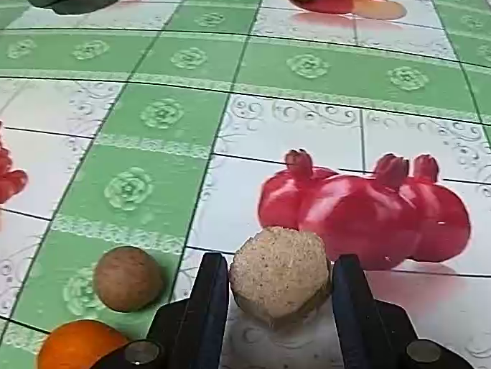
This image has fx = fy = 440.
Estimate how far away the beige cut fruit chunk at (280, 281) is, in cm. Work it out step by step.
Real size ≈ 2.8 cm
Opposite edges: (266, 228), (292, 323)
Apparent size = √((292 - 266)² + (323 - 228)²) = 98 px
Distance = focal length · real size / apparent size = 440 · 2.8 / 98 = 12.6 cm
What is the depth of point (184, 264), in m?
0.15
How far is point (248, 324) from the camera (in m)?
0.14
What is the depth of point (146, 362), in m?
0.07
